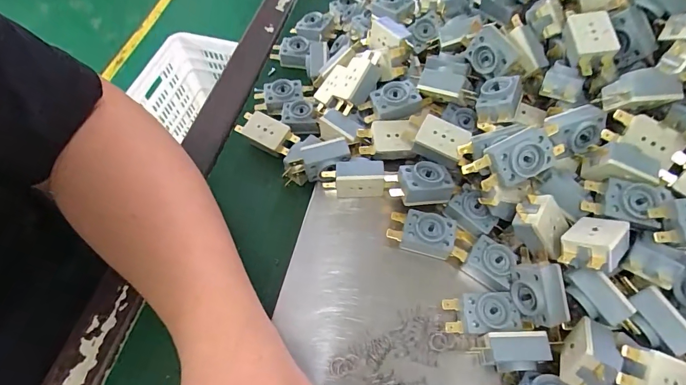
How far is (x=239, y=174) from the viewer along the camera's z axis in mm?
338

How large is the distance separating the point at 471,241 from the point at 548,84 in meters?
0.13

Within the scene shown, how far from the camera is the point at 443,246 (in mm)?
262

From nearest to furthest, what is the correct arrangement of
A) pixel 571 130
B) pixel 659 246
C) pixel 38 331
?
pixel 659 246, pixel 571 130, pixel 38 331

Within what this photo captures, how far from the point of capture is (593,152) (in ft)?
0.78

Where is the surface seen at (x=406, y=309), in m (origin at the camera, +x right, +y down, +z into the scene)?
(0.044, 0.080, 0.253)

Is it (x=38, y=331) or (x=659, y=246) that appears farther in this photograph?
(x=38, y=331)

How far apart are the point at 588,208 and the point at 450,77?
13.4 cm

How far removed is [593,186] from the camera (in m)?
0.24

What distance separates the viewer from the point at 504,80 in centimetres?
27.1

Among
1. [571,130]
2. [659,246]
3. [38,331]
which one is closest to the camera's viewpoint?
[659,246]

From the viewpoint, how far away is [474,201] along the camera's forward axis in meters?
0.28

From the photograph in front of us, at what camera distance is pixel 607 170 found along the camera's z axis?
23.4 cm

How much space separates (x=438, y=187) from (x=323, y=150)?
0.09 metres

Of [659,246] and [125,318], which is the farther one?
[125,318]

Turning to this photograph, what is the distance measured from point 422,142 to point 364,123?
0.06m

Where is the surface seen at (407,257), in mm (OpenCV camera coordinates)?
(49, 49, 279)

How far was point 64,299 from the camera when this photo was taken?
0.29 m

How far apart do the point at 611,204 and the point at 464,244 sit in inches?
3.79

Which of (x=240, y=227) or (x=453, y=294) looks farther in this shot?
(x=240, y=227)

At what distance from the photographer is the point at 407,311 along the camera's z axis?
252 mm

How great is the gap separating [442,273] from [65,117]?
11.06 inches

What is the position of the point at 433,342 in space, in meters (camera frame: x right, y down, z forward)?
(0.059, 0.098, 0.241)
